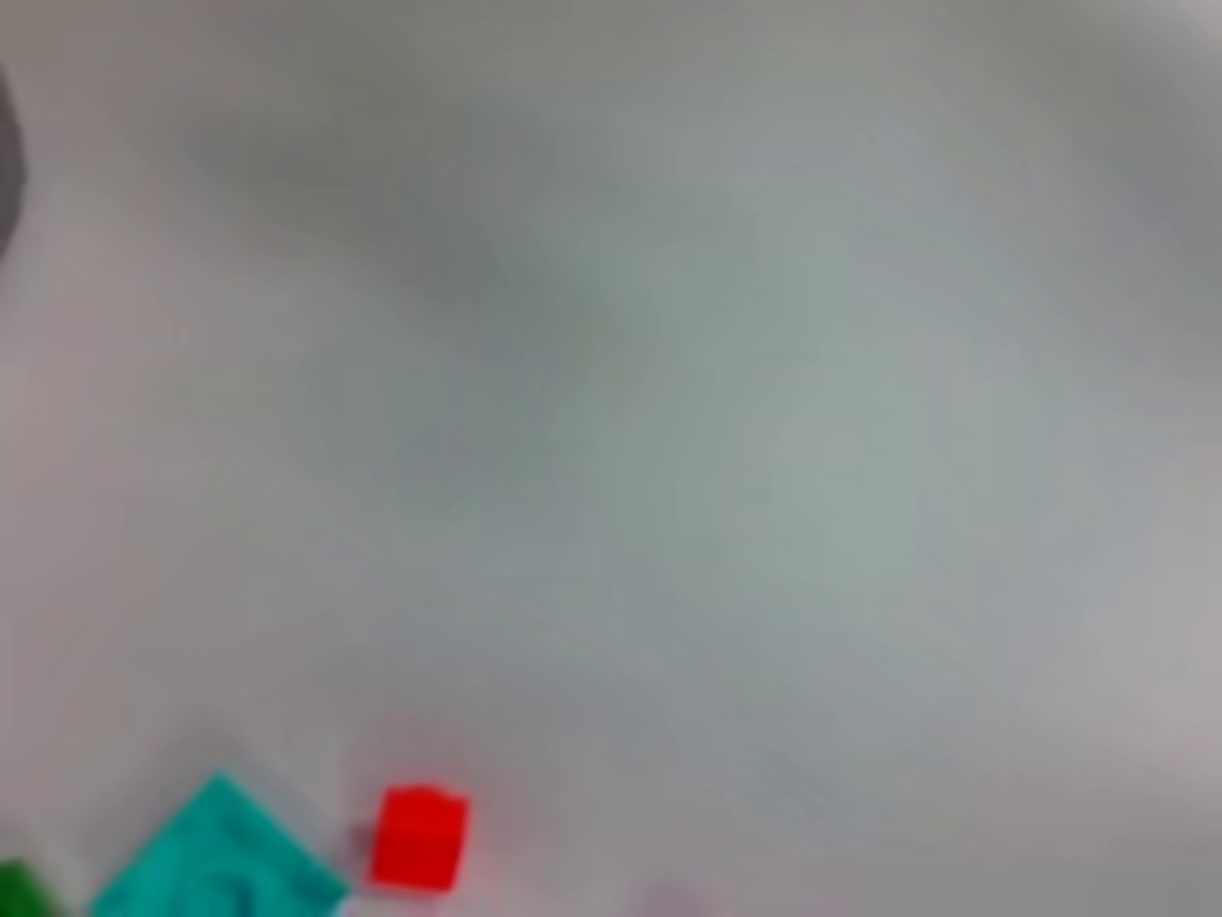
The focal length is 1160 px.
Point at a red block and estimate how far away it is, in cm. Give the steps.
Pixel: (421, 837)
Opposite edges: (373, 833), (465, 844)
Size in pixels = sqrt((465 - 373)^2 + (844 - 833)^2) = 93 px
True size ≈ 1.6 cm
Distance from the camera = focal length * true size / size in pixels = 1160 * 1.6 / 93 = 20.0 cm
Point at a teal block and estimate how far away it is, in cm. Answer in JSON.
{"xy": [218, 864], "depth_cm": 20.5}
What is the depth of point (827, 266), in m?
0.28
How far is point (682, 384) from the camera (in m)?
0.27
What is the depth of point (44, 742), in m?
0.21
